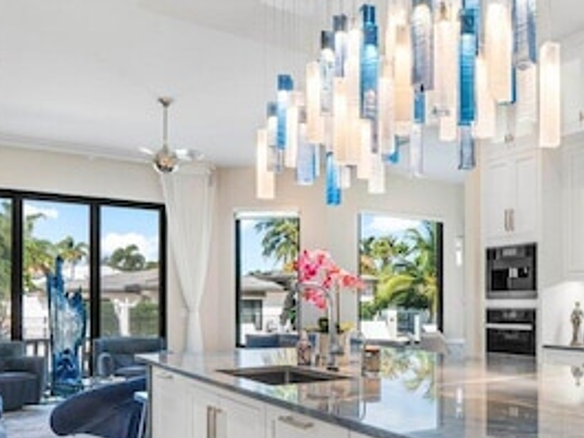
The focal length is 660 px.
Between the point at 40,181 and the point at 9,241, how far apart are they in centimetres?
78

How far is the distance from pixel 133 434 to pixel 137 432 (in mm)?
51

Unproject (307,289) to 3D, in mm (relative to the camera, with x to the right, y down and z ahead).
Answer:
(89, 333, 3096)

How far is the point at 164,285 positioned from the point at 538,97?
7162mm

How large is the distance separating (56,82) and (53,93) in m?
0.35

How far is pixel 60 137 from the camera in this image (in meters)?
8.45

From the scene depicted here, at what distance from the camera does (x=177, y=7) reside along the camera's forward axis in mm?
4280

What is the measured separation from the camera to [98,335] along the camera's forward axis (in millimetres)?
8819

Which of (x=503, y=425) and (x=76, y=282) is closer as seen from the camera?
(x=503, y=425)

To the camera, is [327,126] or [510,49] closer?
[510,49]

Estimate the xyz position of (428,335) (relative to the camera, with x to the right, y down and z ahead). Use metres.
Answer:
(1.42, 1.21, 6.58)

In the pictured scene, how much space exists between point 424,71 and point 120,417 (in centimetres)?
315

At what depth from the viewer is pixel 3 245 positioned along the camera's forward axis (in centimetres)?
863

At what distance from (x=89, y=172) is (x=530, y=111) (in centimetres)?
710

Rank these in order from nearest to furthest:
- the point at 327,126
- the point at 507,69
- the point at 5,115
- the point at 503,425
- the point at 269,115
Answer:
the point at 503,425 < the point at 507,69 < the point at 327,126 < the point at 269,115 < the point at 5,115

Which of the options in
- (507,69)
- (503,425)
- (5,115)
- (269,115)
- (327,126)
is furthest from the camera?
(5,115)

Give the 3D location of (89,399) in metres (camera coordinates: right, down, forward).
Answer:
(-1.25, 1.18, 4.54)

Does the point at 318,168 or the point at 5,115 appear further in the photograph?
the point at 5,115

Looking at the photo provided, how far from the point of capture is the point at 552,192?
455 cm

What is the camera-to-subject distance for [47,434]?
244 inches

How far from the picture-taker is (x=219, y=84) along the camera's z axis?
6189 mm

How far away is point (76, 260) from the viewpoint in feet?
29.2

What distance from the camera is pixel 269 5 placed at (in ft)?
13.6
